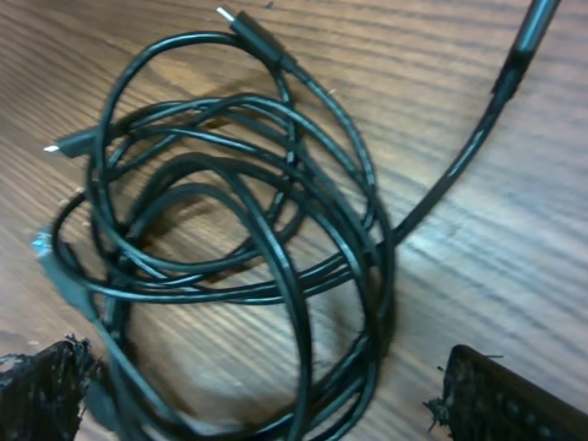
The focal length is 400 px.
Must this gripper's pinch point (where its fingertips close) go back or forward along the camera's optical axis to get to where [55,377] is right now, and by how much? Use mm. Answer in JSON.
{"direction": "back", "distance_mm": 18}

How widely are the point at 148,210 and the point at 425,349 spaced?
13.1 centimetres

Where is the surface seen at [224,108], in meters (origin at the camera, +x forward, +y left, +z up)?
(0.179, 0.032, 0.051)

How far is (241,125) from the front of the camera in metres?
0.187

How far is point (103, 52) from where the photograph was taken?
0.219 metres

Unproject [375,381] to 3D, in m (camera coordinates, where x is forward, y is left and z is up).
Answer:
(0.136, -0.027, -0.055)

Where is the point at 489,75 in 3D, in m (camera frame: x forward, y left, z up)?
(0.165, -0.079, 0.059)

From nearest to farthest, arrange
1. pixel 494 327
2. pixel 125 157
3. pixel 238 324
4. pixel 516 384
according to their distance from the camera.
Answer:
pixel 516 384 < pixel 494 327 < pixel 238 324 < pixel 125 157

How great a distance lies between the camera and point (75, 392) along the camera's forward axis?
85 millimetres

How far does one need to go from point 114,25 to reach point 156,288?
0.160 m

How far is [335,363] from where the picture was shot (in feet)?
0.514

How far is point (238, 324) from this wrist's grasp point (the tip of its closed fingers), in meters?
0.077

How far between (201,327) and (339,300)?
0.203 feet

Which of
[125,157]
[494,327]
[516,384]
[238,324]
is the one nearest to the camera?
[516,384]

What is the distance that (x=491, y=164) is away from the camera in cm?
15.7

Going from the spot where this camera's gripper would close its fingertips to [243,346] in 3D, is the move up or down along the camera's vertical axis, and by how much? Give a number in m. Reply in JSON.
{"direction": "down", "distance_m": 0.018}

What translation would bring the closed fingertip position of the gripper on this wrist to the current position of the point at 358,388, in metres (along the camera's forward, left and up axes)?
(0.043, -0.028, -0.024)

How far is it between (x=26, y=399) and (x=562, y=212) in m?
0.169

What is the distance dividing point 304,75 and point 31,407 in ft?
0.480

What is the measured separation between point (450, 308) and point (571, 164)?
0.226 feet

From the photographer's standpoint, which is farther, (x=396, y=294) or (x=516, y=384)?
(x=396, y=294)

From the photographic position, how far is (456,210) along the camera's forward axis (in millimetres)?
157

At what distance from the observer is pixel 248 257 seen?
0.160 m

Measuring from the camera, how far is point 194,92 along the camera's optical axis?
19.8 centimetres

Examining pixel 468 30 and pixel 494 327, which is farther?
pixel 468 30

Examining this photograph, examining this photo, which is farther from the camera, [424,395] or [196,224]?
[196,224]

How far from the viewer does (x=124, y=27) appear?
0.719ft
